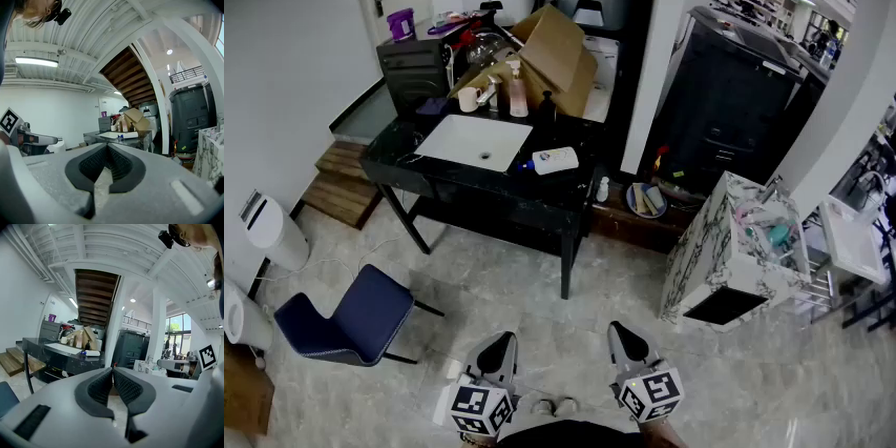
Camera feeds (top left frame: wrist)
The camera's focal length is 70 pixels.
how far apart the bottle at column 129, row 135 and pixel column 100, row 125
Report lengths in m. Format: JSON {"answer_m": 1.304}
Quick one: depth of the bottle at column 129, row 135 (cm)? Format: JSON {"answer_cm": 63.2}
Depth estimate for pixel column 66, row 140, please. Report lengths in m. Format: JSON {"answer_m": 2.123}
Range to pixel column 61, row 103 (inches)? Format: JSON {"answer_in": 87.5}
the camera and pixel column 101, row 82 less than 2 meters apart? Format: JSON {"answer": false}
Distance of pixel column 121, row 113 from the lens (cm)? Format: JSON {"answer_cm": 214.6}
